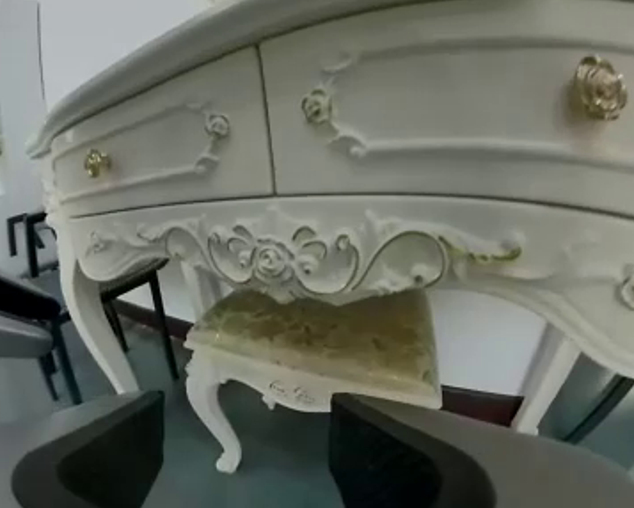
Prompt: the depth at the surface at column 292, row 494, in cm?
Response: about 46.0 cm

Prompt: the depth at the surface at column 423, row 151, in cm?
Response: about 15.5 cm

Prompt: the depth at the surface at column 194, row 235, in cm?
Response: about 23.2 cm

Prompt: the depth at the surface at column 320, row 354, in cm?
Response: about 31.9 cm

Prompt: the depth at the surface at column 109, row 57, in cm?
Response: about 62.1 cm

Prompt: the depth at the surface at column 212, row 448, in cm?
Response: about 54.2 cm

